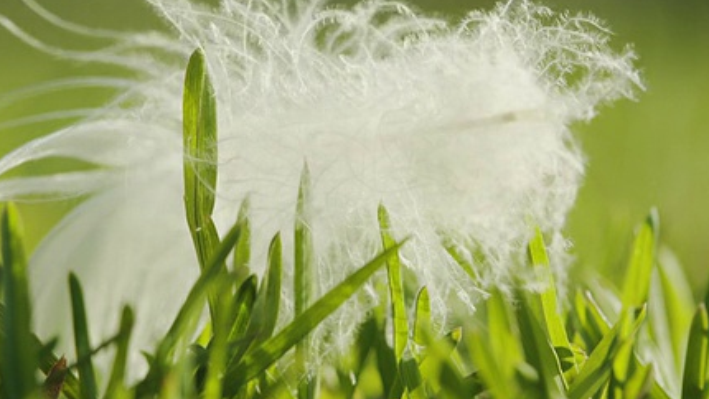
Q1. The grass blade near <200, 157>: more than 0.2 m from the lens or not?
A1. yes

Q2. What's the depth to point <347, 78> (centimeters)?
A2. ~24.9 cm

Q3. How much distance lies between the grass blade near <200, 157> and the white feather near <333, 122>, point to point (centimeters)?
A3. ~1.7 cm

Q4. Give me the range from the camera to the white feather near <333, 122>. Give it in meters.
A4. ~0.242 m

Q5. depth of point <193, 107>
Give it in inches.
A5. ~9.2 in

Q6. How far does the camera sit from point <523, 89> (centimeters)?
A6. ~23.6 cm

